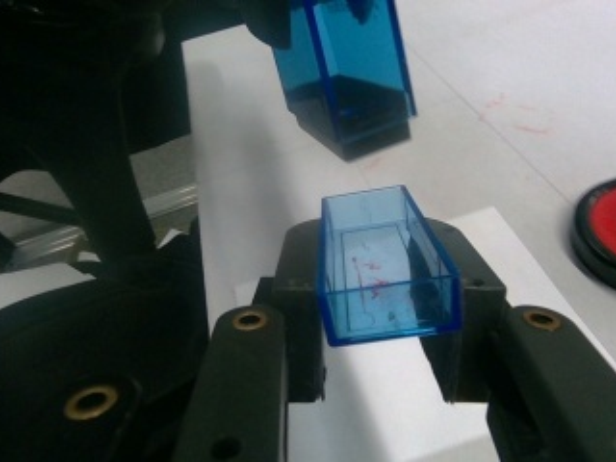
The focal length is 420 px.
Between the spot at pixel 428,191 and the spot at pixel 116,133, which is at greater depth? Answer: The spot at pixel 116,133
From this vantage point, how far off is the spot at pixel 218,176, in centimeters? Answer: 29.3 centimetres
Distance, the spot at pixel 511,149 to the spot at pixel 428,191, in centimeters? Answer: 6.0 centimetres
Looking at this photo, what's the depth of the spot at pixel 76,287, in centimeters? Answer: 24.8 centimetres
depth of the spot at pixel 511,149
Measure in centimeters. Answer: 24.7 centimetres
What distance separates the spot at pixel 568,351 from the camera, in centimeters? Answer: 6.1 centimetres
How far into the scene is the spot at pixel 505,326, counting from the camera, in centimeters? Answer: 7.0 centimetres
